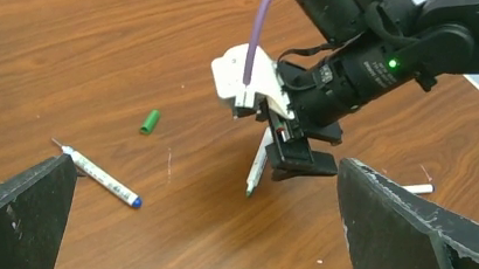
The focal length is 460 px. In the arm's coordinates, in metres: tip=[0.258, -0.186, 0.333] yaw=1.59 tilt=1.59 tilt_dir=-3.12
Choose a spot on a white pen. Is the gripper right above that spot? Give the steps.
White pen: at (90, 169)
Where the gripper would land: below the image
Gap right in the image: about -0.076 m
Gap up in the image: about 0.187 m
Image right, in the arm's axes = (cos(yaw), sin(yaw)) = (cos(1.59), sin(1.59)) = (-0.019, 1.000)
Image up, in the arm's axes = (-sin(yaw), cos(yaw)) = (-1.000, -0.019)
Move = gap right * image right + gap up * image up = -0.076 * (-0.019, 1.000) + 0.187 * (-1.000, -0.019) = (-0.186, -0.080) m
Goal = tip + move = (0.258, -0.186) + (-0.186, -0.080) = (0.072, -0.266) m
Length of the move = sqrt((-0.186)^2 + (-0.080)^2) = 0.202 m
Lined up (within 0.02 m)? 0.202 >= 0.02, so no
